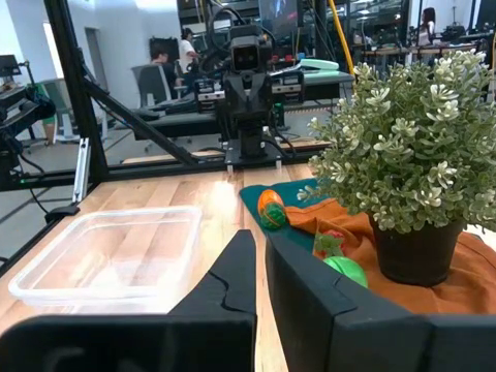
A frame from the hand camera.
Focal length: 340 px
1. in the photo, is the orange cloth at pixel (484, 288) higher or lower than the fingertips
lower
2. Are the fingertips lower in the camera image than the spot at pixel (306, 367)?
no
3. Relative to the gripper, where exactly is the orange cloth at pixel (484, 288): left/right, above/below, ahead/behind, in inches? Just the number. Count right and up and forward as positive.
(9.4, -5.6, 6.5)
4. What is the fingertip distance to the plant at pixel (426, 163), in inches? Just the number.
8.5
